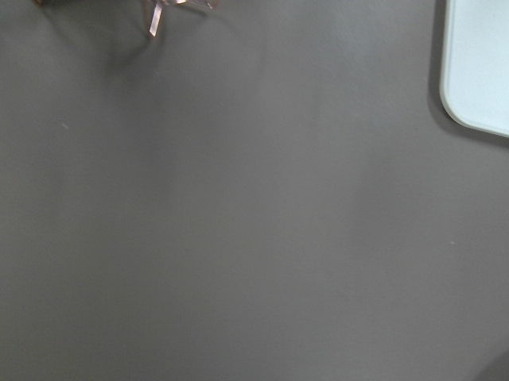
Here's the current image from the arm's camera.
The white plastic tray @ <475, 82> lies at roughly 360 mm from the camera.
